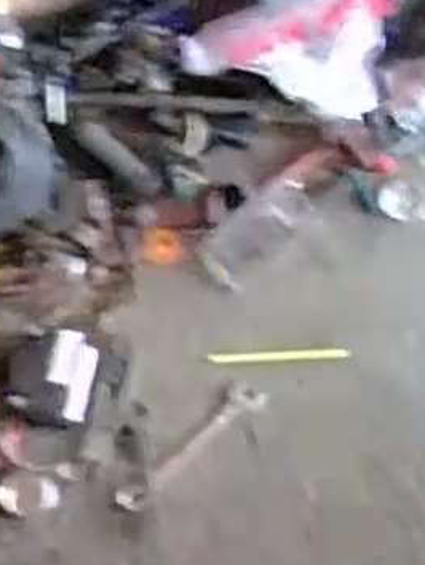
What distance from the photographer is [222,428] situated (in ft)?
4.137

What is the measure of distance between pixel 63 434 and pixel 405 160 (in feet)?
1.890

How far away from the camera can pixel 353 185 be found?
135.2 centimetres

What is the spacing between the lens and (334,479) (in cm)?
125.9

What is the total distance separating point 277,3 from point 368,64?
0.137 metres

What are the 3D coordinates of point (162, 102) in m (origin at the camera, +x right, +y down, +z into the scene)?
(-0.066, -0.238, 1.371)

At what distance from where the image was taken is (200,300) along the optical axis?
134.2 cm

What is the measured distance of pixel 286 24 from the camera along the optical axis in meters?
1.286

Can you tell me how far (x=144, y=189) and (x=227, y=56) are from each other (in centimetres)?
20.2

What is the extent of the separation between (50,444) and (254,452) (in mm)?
260

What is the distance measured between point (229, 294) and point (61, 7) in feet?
1.412

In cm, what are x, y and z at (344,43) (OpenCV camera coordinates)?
(16.6, -29.8, 127.7)

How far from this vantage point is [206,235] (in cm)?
135.0

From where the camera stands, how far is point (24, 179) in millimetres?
1303

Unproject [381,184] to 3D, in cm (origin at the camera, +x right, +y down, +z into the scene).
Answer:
(22.7, -13.2, 135.2)

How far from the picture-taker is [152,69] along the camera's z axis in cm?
136.5

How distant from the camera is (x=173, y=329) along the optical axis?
133.3 centimetres

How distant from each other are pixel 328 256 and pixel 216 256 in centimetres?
15.0
